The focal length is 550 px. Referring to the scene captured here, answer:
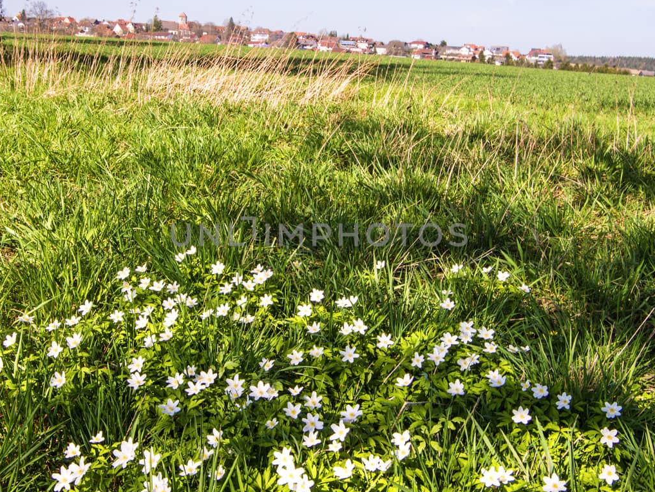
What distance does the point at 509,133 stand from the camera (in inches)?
181

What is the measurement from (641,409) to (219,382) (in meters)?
1.33

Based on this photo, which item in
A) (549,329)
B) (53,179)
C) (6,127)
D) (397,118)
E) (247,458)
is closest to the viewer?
(247,458)

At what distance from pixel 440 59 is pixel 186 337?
55.4 metres

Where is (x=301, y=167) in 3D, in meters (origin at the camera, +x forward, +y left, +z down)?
(3.41, 0.17, -0.49)

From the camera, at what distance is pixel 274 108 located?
526 cm

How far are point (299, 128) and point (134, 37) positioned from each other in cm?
339

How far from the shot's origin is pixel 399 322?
2.08 m

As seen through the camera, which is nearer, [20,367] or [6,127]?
[20,367]

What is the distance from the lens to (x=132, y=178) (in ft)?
10.6

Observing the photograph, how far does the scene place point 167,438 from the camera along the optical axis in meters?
1.62

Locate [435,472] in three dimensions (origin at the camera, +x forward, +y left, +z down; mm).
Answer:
(1474, -286, 599)

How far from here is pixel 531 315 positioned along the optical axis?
2240 millimetres

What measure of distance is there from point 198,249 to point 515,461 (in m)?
1.59

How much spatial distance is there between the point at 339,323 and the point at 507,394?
644mm

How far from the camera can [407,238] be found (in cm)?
282

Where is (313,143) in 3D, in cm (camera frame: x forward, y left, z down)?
(417, 11, -79)

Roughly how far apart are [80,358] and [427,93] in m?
5.00

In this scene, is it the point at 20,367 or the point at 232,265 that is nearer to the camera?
the point at 20,367

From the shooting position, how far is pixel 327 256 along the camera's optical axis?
2.58 m

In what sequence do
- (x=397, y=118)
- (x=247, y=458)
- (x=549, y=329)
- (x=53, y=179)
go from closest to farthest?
(x=247, y=458), (x=549, y=329), (x=53, y=179), (x=397, y=118)

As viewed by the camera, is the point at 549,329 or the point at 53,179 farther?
the point at 53,179

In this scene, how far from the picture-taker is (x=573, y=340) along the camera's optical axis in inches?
81.7
